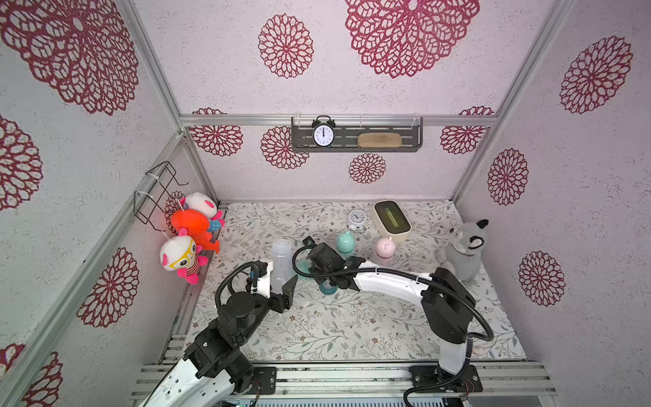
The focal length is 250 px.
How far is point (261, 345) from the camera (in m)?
0.82
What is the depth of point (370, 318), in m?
0.88
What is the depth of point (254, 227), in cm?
114.0
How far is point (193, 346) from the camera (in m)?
0.51
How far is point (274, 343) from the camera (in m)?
0.83
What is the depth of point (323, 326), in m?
0.86
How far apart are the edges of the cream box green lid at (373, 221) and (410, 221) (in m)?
0.15
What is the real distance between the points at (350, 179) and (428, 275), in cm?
75.4
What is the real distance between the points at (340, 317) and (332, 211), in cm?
50.1
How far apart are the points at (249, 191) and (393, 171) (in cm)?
69.7
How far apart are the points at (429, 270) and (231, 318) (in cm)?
78.8
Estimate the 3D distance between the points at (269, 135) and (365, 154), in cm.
41.1
